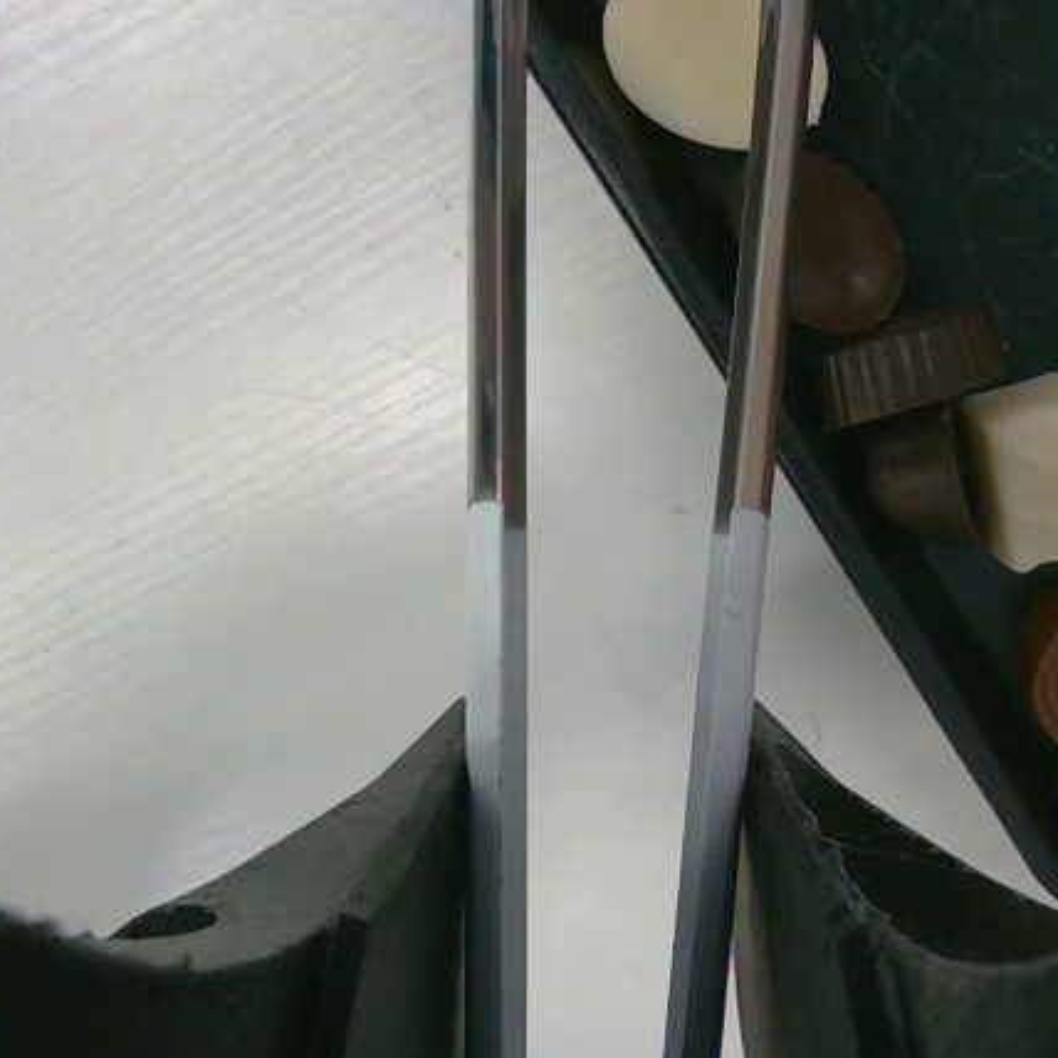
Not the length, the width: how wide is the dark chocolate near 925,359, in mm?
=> 16 millimetres
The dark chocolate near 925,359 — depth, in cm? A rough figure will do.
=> 19 centimetres
